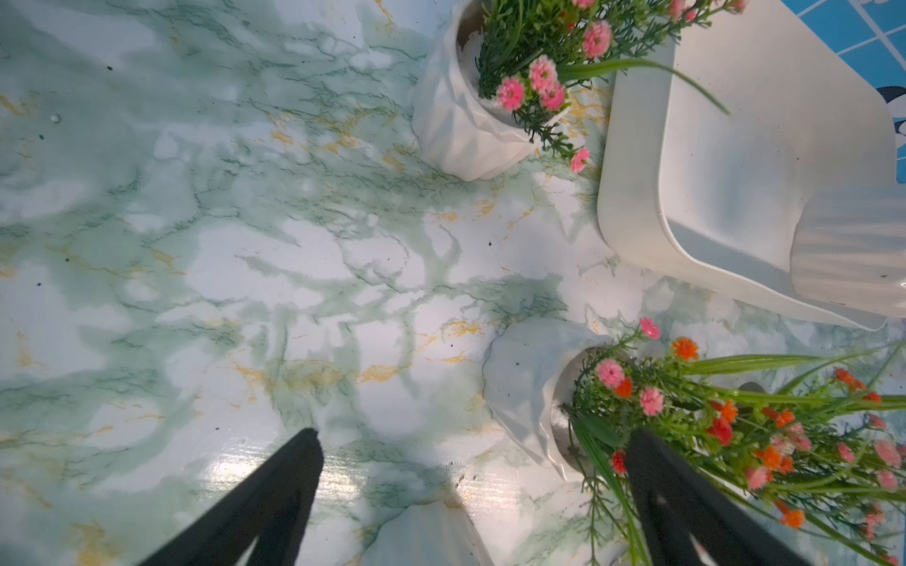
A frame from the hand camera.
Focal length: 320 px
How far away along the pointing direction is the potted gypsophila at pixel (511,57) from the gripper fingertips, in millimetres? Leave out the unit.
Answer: 114
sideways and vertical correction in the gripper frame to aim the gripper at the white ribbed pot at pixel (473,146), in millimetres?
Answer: right 3, up 62
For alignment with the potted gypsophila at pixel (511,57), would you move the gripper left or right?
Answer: right
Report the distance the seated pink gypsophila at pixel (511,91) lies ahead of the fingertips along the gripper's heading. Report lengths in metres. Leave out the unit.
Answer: 0.069
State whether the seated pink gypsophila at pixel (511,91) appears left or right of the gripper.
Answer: right
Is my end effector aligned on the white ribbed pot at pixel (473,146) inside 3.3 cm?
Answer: no
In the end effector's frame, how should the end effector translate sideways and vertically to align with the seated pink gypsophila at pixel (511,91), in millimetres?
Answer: right 16, up 89
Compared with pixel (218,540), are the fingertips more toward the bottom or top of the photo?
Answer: top
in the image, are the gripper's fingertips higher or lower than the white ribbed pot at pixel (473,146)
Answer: lower
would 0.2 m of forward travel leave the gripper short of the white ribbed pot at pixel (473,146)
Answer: no
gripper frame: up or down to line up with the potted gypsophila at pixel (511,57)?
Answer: up
